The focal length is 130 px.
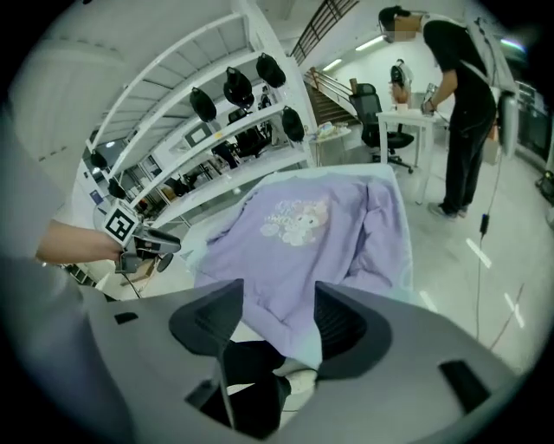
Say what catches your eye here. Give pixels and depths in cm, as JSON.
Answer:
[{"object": "hem", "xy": [291, 317], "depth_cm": 18.3}]

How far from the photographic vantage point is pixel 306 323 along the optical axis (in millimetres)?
172

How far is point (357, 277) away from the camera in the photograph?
0.593ft

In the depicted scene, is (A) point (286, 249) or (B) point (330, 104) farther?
(B) point (330, 104)

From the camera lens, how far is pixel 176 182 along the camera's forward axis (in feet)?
7.692

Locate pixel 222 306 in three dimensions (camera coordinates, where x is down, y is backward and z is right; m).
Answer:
(0.054, -0.068, -0.034)

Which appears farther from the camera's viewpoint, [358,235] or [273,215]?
[273,215]

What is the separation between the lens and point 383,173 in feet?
1.234

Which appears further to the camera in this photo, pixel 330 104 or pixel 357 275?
pixel 330 104

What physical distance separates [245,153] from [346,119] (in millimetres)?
3360

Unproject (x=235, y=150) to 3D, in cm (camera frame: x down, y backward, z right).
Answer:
(-117.1, -202.8, -73.8)

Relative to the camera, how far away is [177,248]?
0.959ft

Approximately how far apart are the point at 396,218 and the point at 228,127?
108.0cm

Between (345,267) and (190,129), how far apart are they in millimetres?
1408

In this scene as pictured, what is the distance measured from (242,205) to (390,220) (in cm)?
54.6

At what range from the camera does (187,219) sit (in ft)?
6.384

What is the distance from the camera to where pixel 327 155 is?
1628mm

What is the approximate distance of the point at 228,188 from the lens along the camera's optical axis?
112.3 centimetres
